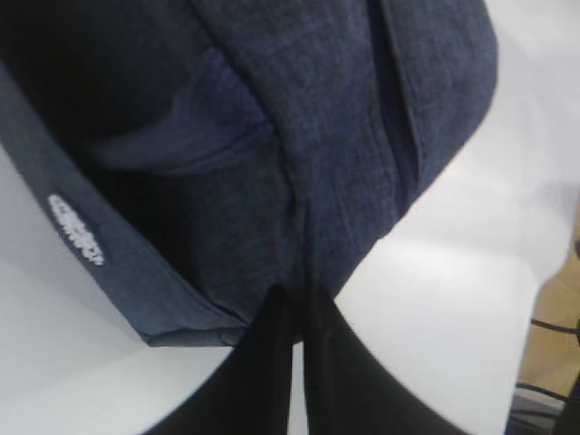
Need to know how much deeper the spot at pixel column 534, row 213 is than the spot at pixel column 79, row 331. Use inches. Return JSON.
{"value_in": 7.4}
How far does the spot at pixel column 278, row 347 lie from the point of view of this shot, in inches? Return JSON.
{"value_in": 3.5}
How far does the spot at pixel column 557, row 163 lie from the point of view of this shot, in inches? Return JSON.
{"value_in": 17.9}
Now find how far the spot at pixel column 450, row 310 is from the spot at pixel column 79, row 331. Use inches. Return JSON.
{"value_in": 10.0}
